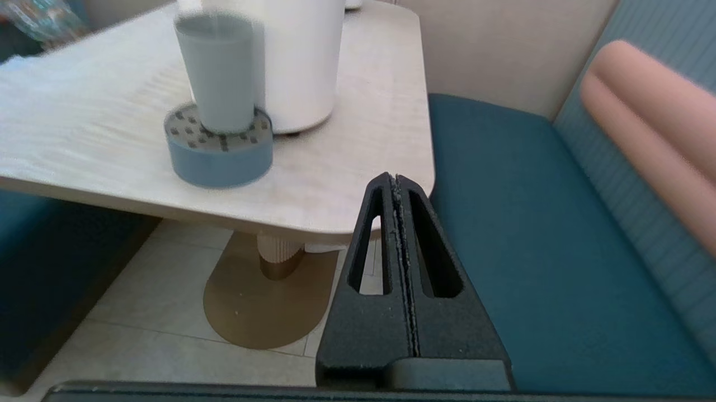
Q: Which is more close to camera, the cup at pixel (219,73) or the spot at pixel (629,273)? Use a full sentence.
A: Comparing how far the cup at pixel (219,73) and the spot at pixel (629,273) are from the camera, the nearer is the cup at pixel (219,73).
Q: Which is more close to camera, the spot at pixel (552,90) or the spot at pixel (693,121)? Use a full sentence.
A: Comparing how far the spot at pixel (552,90) and the spot at pixel (693,121) are from the camera, the nearer is the spot at pixel (693,121).
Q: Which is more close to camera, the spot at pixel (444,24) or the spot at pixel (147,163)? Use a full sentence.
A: Comparing how far the spot at pixel (444,24) and the spot at pixel (147,163) are from the camera, the nearer is the spot at pixel (147,163).
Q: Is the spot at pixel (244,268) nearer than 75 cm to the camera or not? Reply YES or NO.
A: NO.
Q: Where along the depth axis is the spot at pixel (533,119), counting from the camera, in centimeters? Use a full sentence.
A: In this image, the depth of the spot at pixel (533,119) is roughly 142.7 cm.
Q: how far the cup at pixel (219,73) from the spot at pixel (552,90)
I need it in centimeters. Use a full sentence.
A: The direct distance between the cup at pixel (219,73) and the spot at pixel (552,90) works out to 142.4 cm.
